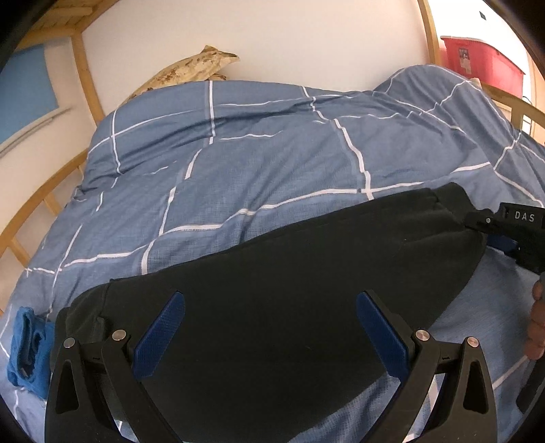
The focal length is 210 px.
distance between point x=272, y=160 and point x=225, y=241 (millimetres) = 158
deeper of point x=225, y=241 and point x=199, y=179 = point x=199, y=179
camera depth of point x=374, y=188 (millimetres) = 257
distance from camera to point x=220, y=60 (millimetres) = 479
distance from point x=269, y=330 to point x=199, y=179 (millimetres) = 284
